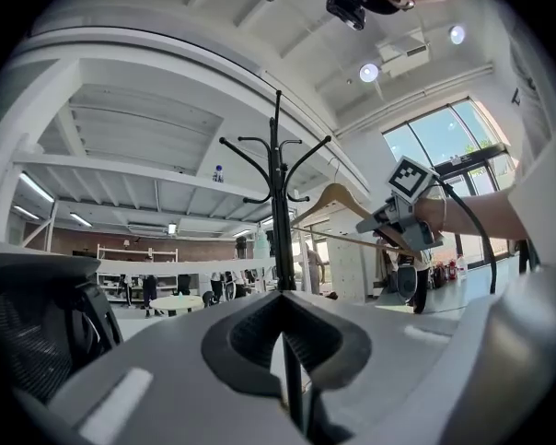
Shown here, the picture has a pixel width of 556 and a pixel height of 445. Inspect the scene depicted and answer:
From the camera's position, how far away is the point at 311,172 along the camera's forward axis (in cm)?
246.4

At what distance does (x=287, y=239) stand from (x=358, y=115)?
16.970 feet

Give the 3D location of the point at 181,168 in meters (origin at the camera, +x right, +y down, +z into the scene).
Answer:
(-1.501, -0.843, 1.828)

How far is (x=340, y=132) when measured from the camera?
3602 millimetres

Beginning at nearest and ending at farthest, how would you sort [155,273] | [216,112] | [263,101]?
[155,273], [216,112], [263,101]

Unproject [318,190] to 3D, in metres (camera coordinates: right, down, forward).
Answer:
(0.983, -0.774, 3.203)

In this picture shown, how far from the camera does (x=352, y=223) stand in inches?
148.53

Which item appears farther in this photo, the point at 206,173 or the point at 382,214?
the point at 206,173

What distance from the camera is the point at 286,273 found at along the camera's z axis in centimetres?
36.7

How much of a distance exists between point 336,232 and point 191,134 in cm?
417.7

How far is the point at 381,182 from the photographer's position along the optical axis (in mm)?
3185

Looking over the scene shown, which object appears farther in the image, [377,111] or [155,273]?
[377,111]

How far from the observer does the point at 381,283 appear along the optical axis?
289.0cm

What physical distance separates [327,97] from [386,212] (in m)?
5.119

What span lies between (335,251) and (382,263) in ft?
4.141

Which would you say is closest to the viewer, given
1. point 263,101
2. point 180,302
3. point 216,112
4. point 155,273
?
point 155,273

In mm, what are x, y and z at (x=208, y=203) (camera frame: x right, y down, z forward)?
(-495, -137, 923)

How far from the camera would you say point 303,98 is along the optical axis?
2756 millimetres

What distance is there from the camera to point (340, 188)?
33.7 cm

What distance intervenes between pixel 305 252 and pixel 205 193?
2.647 ft

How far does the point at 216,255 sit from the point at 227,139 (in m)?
4.481

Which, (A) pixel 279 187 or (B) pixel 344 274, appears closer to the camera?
(A) pixel 279 187

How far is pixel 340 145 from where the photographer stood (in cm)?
397.6
